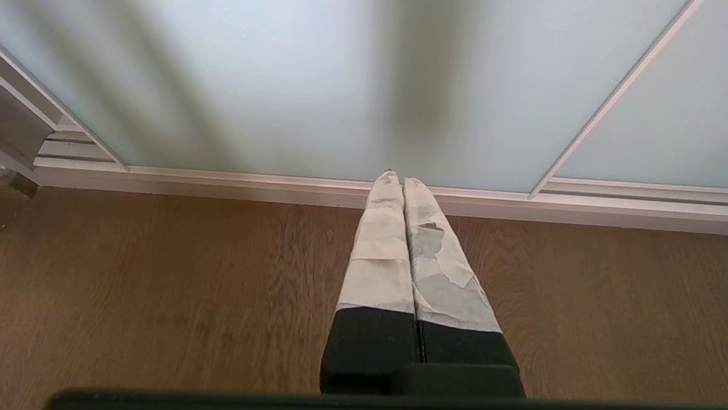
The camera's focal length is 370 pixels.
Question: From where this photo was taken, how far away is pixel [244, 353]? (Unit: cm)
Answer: 66.0 centimetres or so.

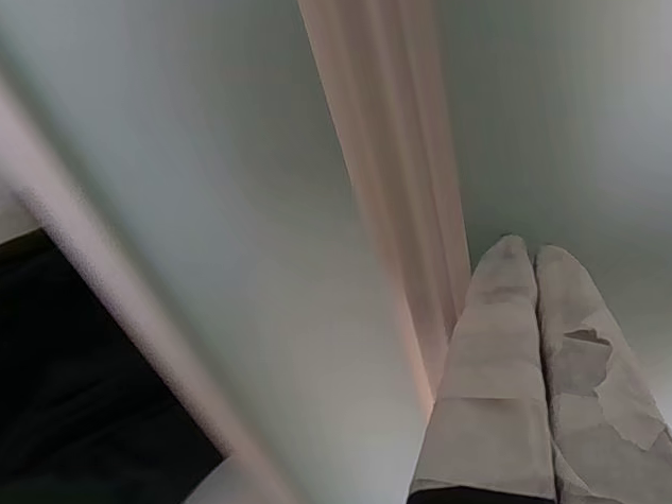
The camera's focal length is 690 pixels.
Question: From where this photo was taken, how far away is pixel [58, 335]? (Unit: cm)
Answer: 62.7 centimetres or so.

